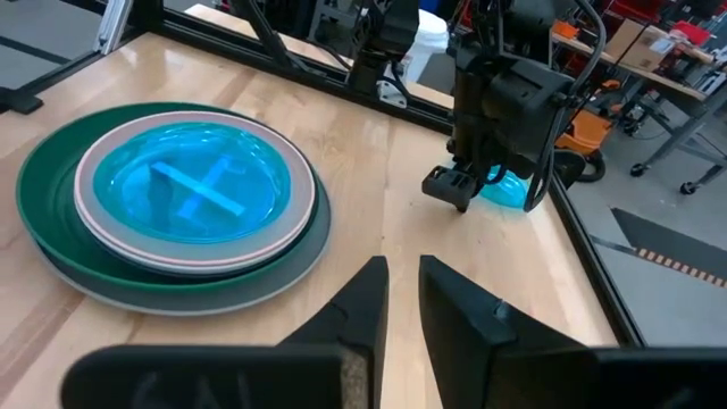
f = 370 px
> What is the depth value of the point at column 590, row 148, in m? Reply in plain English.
I'd say 3.04 m.
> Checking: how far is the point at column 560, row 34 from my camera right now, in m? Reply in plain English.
Somewhere near 2.83 m.
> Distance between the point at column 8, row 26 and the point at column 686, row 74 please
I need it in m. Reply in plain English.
Approximately 4.82 m.
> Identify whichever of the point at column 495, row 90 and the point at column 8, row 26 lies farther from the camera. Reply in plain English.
The point at column 8, row 26 is deeper.
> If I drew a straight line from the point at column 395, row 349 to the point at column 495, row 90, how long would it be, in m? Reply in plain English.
It's about 0.26 m.
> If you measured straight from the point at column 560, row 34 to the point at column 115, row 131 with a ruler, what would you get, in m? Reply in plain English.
Just about 3.30 m.
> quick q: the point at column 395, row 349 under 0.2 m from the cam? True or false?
false
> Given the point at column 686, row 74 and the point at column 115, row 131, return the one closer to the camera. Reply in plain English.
The point at column 115, row 131 is the nearer one.
